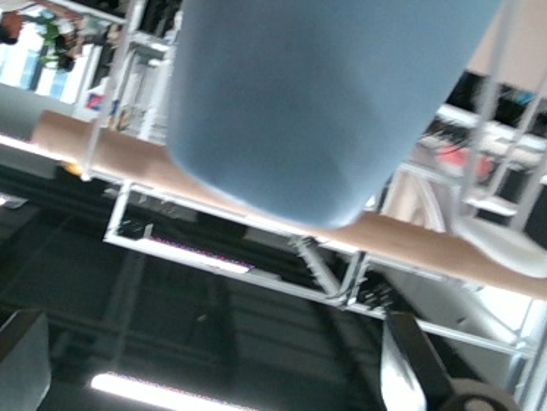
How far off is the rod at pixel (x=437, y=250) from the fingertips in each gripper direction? Right by 7 cm; up by 2 cm; forward by 3 cm.
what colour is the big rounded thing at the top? greyish blue
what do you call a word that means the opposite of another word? an antonym
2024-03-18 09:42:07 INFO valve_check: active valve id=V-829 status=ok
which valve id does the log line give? V-829
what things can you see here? there's a big rounded object up close, a long tan beam or table edge, metal framing, strip lights, some greenery and parts of a gripper.
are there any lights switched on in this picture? yes, there are bright strip lights glowing.
